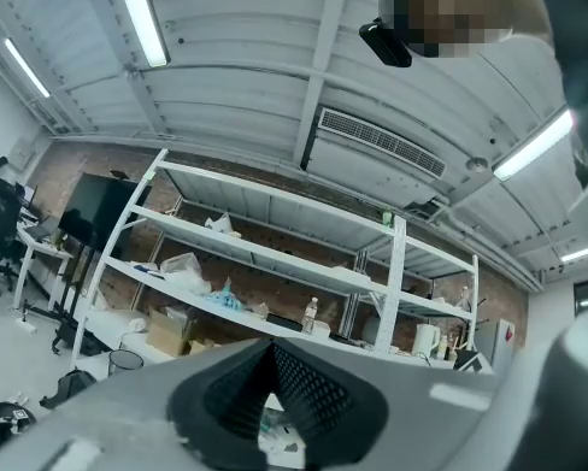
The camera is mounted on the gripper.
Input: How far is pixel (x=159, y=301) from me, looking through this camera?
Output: The camera is separated from pixel (x=159, y=301) by 133.4 centimeters.
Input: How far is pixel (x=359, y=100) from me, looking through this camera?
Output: The camera is separated from pixel (x=359, y=100) by 136.9 centimeters.
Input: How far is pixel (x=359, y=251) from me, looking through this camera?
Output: The camera is separated from pixel (x=359, y=251) by 175.5 centimeters.
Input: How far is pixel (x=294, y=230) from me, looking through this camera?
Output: The camera is separated from pixel (x=294, y=230) by 172.9 centimeters.
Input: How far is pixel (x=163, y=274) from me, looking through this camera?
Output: The camera is separated from pixel (x=163, y=274) by 94.9 centimeters.
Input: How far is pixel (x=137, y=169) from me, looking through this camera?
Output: The camera is separated from pixel (x=137, y=169) by 173.2 centimeters.
